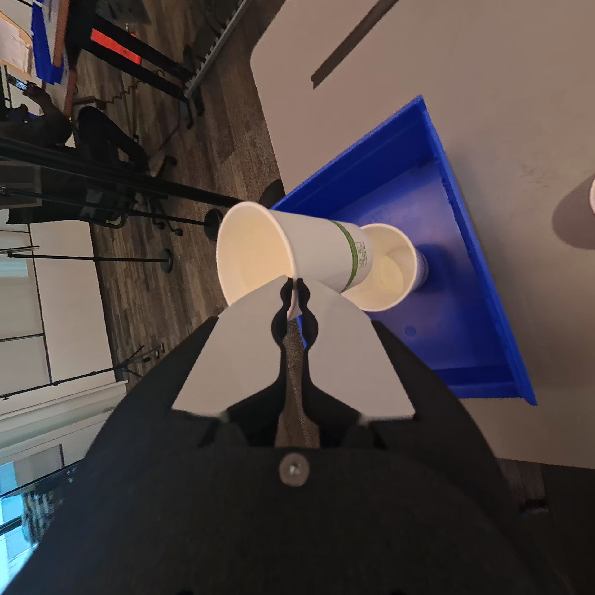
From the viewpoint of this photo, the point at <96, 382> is 142.8 inches away.
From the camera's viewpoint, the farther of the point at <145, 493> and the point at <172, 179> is the point at <172, 179>.
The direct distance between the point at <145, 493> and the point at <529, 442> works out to 15.1 inches.
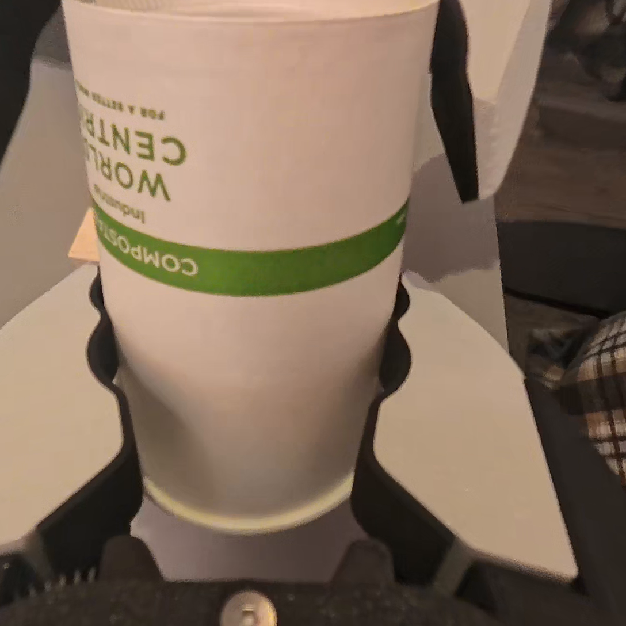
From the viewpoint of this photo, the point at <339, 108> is 2.6 inches away.
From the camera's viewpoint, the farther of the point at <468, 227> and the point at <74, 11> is the point at <468, 227>.
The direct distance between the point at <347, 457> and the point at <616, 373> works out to 12.0 inches.
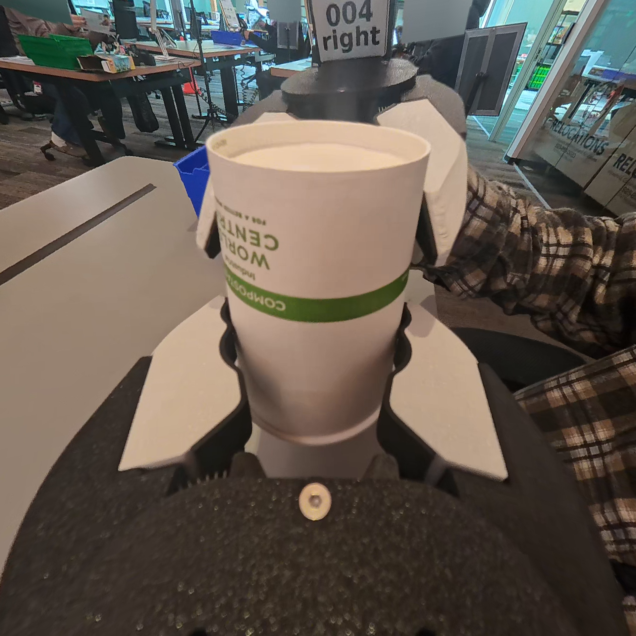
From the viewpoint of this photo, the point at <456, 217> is 3.5 inches away.
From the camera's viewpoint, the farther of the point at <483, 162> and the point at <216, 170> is the point at <483, 162>.
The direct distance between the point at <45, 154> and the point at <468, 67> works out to 130.2 inches.
